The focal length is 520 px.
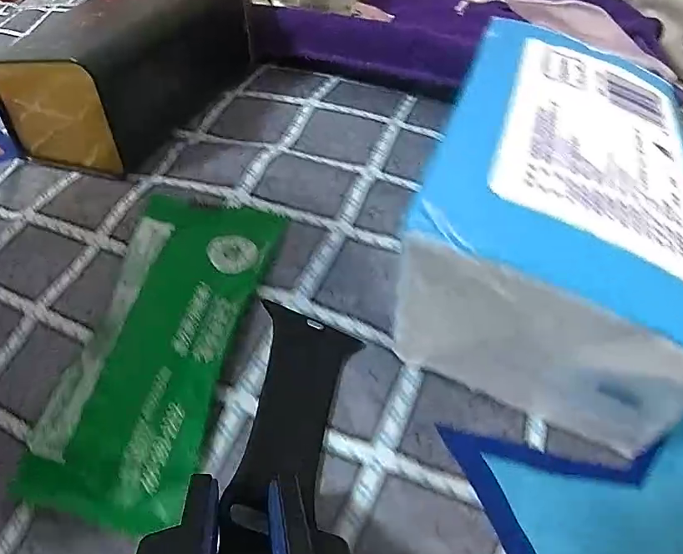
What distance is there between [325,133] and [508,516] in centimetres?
17.7

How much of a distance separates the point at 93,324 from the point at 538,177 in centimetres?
14.7

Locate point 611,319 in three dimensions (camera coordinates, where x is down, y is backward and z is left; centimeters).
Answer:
(0.7, -10.6, -6.2)

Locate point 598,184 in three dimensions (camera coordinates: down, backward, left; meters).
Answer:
(-0.028, -0.129, -0.072)

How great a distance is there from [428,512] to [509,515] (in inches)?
0.92

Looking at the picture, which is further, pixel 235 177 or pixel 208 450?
pixel 235 177

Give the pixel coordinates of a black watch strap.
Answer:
[301,385]

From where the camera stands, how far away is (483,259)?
0.113 meters

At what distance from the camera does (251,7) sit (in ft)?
0.822

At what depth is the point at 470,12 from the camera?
335 mm

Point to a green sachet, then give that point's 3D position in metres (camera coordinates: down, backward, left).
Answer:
(154,360), at (0.025, -0.148, 0.057)

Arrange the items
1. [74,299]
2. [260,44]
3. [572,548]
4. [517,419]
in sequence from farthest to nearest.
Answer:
[260,44]
[74,299]
[517,419]
[572,548]

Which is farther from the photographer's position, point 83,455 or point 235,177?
point 235,177

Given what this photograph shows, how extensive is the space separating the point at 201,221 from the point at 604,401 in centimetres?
15.1

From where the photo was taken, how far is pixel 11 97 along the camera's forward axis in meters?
0.195

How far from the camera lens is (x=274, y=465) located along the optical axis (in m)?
0.128

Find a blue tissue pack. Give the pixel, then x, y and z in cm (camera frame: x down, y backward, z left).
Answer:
(569, 211), at (-1.8, -12.1, -5.8)

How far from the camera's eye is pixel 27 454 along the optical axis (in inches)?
4.98

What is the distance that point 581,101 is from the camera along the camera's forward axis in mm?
158

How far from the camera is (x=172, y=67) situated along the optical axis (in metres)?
0.211
